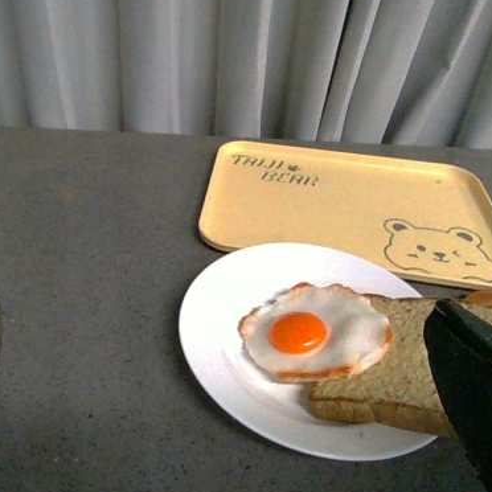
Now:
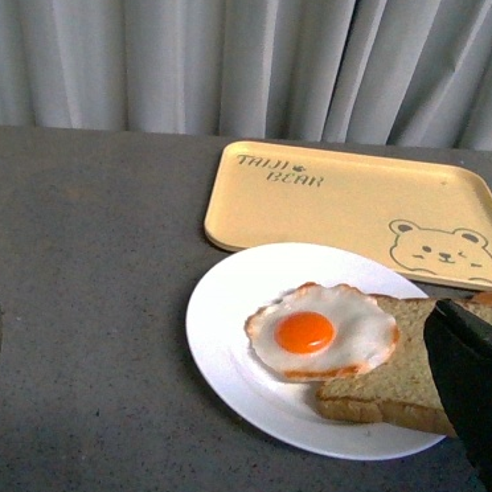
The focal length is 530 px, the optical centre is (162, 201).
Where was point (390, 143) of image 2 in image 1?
[386, 142]
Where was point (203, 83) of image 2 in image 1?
[197, 84]
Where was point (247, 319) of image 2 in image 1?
[241, 320]
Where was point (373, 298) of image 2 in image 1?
[367, 298]
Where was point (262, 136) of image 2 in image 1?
[257, 136]
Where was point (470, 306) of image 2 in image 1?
[464, 305]
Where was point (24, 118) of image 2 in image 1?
[19, 119]
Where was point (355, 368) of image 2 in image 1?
[347, 368]
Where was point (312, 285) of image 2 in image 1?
[306, 285]
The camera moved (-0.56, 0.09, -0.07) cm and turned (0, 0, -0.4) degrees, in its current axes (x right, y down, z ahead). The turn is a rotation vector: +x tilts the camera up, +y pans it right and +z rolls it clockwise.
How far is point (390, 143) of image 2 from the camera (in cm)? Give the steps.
Same point in image 1: (386, 142)
Lens distortion: small
With the camera's turn undone = (386, 142) rotated by (0, 0, 0.4) degrees = (386, 144)
Parallax in x = 386 - 390 = -4 px, too small to triangulate
Estimated depth: about 72.4 cm
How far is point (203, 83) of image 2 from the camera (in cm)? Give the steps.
Same point in image 1: (197, 84)
Lens distortion: small
With the camera's turn undone = (197, 84) rotated by (0, 0, 0.4) degrees = (198, 84)
Parallax in x = 198 - 203 = -5 px, too small to triangulate
Estimated depth: about 71.3 cm
